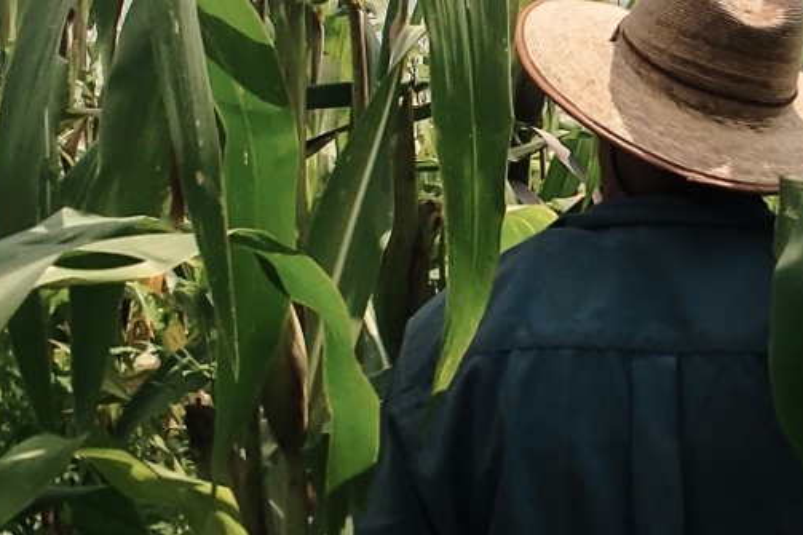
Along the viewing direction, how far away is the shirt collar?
~2.08 m.

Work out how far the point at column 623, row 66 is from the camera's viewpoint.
~2.11 m.

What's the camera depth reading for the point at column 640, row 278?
~2.05 m.

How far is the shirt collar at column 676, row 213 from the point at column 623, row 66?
~0.15 m.

